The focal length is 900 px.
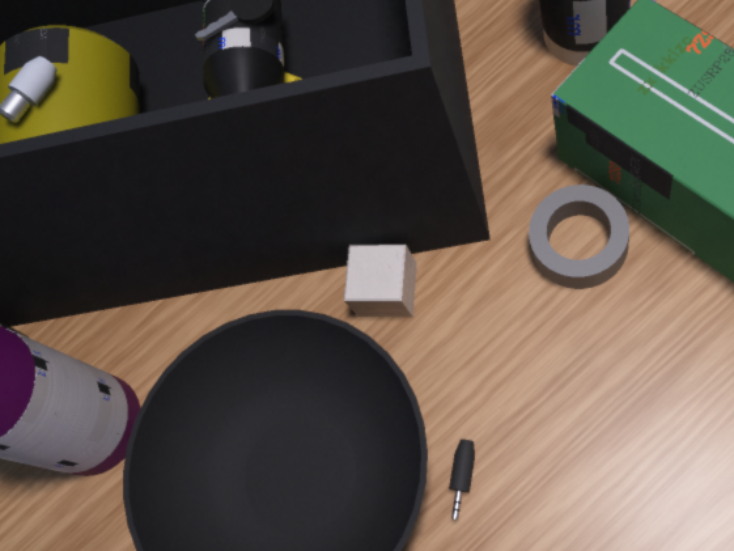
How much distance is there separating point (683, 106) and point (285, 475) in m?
0.263

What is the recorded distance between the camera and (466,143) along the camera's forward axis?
1.403 feet

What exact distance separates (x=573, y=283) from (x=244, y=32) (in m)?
0.214

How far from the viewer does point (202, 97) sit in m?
0.551

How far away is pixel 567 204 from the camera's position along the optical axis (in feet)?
1.489

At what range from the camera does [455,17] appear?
518mm

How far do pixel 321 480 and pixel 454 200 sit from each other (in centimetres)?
15.5

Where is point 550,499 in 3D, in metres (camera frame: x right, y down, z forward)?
(0.088, 0.107, 0.425)

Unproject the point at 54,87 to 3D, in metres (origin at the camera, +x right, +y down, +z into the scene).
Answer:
(-0.163, -0.099, 0.484)

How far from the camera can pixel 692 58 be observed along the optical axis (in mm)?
407

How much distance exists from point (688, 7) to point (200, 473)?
1.194 feet

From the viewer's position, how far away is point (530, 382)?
44.6 centimetres

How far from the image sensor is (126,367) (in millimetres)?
507

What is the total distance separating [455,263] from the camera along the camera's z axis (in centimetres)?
47.7

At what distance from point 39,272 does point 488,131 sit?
0.247 metres

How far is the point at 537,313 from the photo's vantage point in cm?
45.7

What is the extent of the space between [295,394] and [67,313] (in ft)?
0.485

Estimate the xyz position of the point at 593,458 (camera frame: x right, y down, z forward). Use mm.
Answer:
(109, 88, 426)
